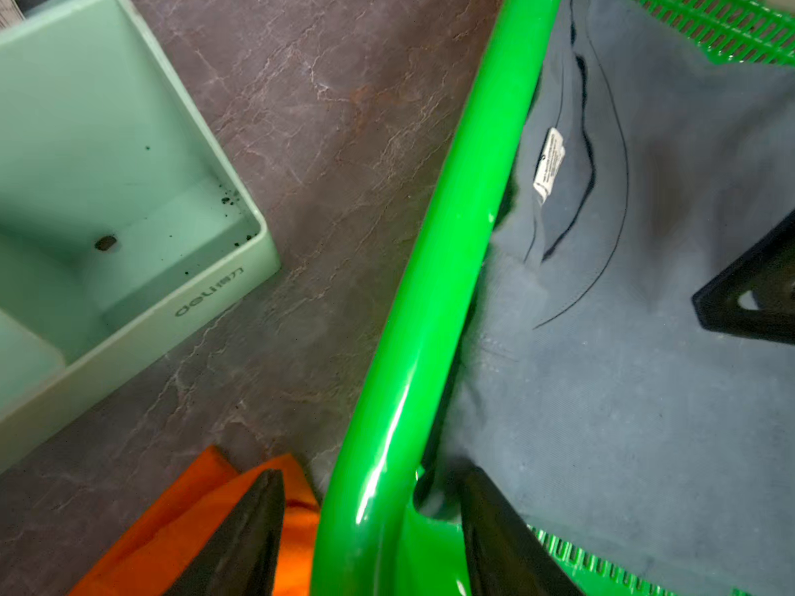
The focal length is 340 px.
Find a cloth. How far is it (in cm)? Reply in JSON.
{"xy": [646, 430], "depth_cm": 13.7}
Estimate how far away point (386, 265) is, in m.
0.180
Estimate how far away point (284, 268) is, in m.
0.174
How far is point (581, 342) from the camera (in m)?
0.141
